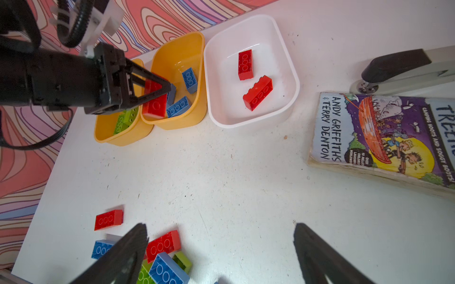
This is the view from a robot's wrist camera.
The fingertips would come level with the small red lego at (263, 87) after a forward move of 26.6 centimeters.
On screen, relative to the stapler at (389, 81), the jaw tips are lower.
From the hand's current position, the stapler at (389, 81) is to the right.
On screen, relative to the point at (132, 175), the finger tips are lower.
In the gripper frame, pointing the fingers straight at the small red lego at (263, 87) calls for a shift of 9.2 centimeters right and 3.4 centimeters up.
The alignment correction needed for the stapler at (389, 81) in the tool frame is 25.6 centimeters right and 5.5 centimeters up.
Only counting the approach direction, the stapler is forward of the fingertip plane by 18.4 centimeters.
